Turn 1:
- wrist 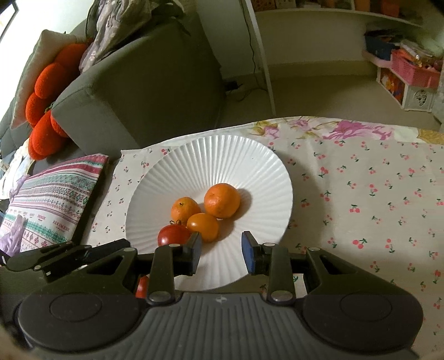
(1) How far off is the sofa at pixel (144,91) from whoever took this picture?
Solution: It's 0.391 m away.
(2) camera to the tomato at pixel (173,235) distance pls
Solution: Maybe 0.211 m.
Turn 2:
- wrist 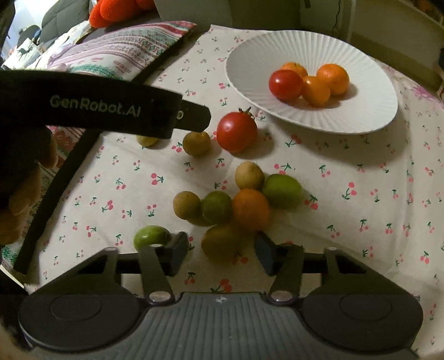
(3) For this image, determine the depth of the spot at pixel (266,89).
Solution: Somewhere near 0.206 m.
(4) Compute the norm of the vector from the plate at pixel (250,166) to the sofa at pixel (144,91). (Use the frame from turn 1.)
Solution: They're about 0.301 m apart.
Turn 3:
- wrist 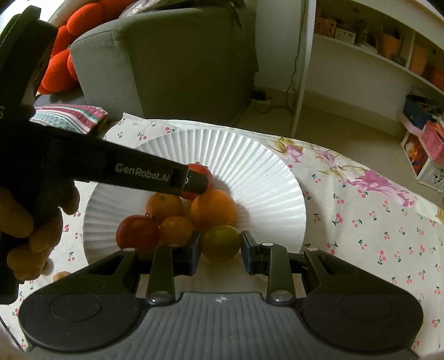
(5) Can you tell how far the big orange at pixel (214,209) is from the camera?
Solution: That's 0.174 m.
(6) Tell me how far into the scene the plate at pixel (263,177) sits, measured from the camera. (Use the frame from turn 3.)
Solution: Looks like 0.210 m.
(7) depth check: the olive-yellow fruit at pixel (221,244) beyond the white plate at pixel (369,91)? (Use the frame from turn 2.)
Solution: No
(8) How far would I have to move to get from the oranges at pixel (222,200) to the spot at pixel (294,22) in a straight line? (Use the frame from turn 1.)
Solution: Looks like 1.077 m.
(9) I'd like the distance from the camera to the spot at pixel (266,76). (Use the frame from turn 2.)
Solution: 0.222 m, roughly.
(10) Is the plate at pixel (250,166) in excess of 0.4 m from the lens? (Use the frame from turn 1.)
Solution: No
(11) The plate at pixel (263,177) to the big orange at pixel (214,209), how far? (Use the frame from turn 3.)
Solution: It comes to 0.069 m.
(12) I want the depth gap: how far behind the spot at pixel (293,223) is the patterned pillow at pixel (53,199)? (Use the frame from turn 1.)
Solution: The patterned pillow at pixel (53,199) is farther by 0.090 m.
